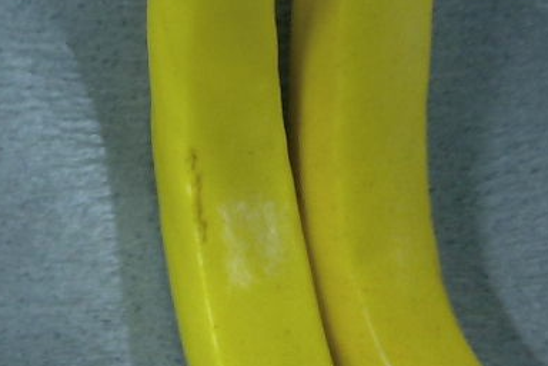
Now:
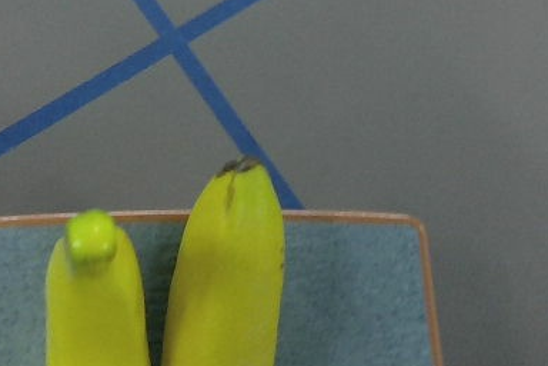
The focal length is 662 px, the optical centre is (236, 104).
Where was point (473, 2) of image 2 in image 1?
out of view
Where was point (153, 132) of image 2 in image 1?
out of view
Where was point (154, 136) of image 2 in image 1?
out of view
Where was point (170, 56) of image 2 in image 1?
out of view
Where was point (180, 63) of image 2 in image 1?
out of view
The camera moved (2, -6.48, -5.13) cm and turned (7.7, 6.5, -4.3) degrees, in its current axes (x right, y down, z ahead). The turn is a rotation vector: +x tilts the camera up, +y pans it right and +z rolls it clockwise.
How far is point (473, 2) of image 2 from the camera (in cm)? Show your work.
In image 1: out of view, so can't triangulate
Depth by eye ~ 38.8 cm
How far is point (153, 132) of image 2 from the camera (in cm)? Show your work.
In image 1: out of view, so can't triangulate
Depth by eye ~ 32.6 cm
